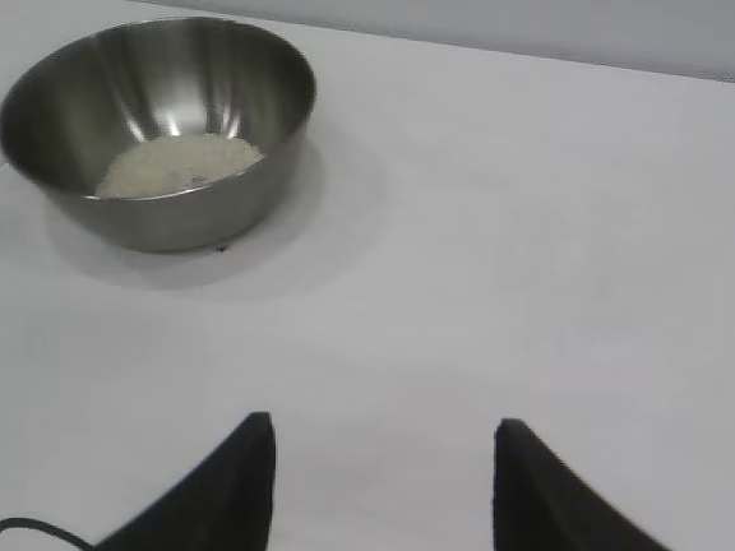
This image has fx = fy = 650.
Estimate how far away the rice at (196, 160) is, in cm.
46.1
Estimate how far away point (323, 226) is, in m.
0.469
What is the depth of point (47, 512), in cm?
33.8
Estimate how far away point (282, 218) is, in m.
0.471
